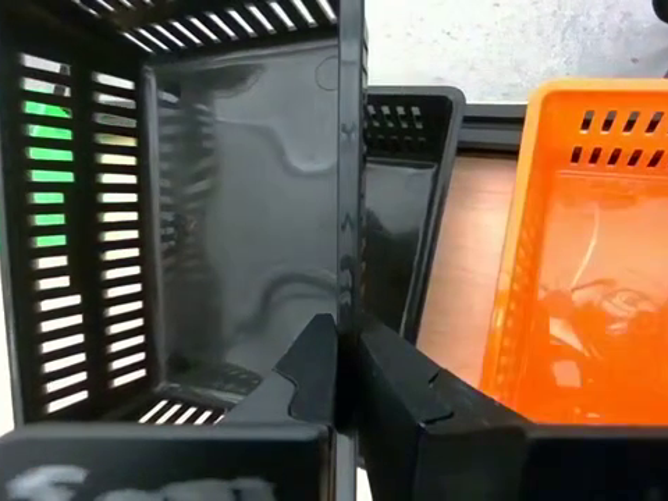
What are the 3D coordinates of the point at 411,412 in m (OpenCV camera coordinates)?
(0.010, 0.022, 0.063)

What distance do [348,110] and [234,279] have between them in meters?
0.09

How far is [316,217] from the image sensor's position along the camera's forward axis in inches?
5.89

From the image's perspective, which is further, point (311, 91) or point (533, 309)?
point (533, 309)

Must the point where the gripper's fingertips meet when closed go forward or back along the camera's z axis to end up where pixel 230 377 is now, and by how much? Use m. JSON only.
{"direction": "forward", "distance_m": 0.049}

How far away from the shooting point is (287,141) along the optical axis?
5.97 inches

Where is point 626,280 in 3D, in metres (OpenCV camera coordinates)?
(0.118, 0.012, 0.191)

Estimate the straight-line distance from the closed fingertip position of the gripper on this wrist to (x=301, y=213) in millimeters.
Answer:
54

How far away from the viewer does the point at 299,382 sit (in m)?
0.07

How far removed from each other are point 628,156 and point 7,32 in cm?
22.0

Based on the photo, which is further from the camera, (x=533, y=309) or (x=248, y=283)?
(x=533, y=309)

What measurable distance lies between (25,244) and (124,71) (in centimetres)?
7.0

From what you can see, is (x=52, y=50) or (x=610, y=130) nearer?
(x=52, y=50)

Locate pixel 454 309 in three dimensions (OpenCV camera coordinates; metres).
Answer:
(0.055, 0.028, 0.216)

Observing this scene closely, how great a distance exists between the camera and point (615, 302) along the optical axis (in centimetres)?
19.1

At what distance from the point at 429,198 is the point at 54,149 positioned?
15.6 centimetres

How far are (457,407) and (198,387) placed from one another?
123mm

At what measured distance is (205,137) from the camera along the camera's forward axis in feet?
0.52

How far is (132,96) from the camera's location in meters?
0.16

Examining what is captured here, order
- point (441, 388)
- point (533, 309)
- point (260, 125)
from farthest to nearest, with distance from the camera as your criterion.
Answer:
point (533, 309), point (260, 125), point (441, 388)

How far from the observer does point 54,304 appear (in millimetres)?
138

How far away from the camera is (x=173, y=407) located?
16.0cm

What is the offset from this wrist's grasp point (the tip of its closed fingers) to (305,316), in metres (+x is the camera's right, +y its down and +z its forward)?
(-0.011, 0.003, 0.043)

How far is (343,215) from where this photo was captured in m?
0.09

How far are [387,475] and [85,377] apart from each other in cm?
11.9

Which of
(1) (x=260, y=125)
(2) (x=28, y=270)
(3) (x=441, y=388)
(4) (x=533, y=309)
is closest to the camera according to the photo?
(3) (x=441, y=388)

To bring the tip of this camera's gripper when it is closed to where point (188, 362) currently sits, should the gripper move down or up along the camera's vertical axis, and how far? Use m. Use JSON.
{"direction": "down", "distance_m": 0.023}
